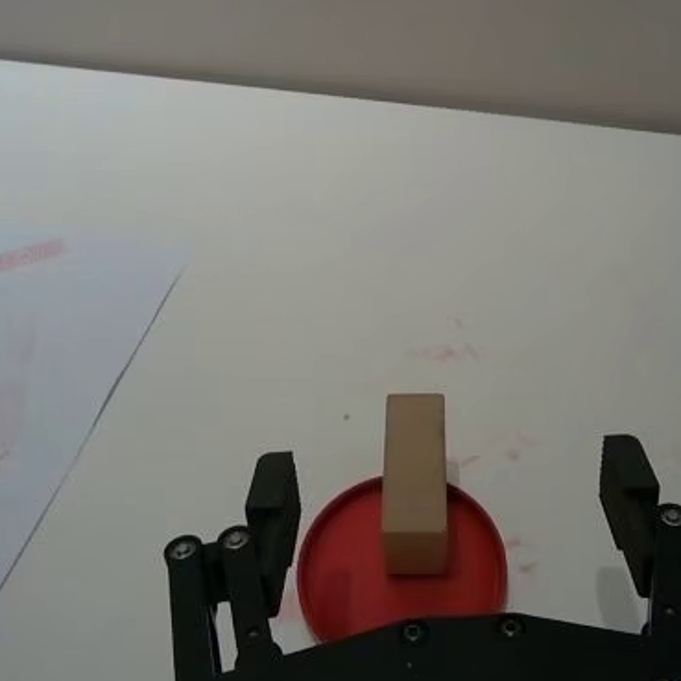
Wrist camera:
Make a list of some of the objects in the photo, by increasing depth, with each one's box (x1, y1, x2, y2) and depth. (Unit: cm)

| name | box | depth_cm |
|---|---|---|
| wooden block | [382, 395, 448, 576] | 20.0 |
| red round lid | [297, 478, 508, 640] | 21.4 |

